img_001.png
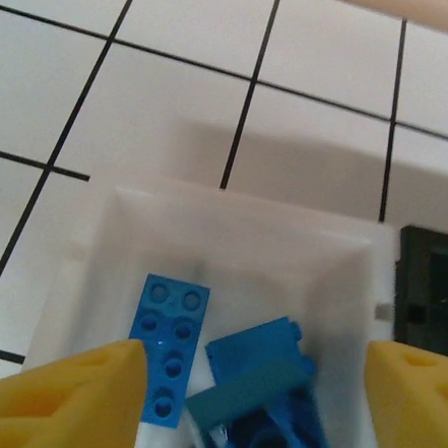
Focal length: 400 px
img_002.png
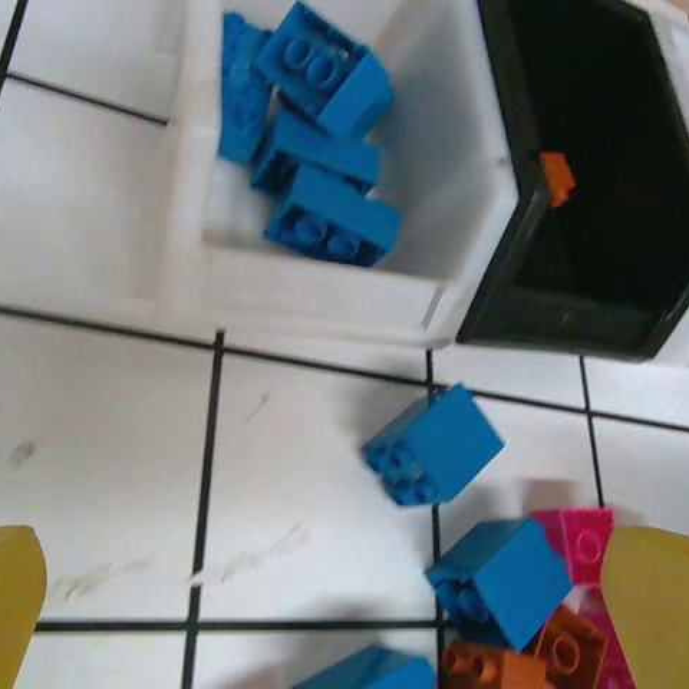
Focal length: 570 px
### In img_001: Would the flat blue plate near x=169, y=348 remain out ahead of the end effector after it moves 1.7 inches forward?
Yep

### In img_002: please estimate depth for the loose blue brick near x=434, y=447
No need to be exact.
Approximately 8 inches

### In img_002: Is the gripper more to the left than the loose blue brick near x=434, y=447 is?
Yep

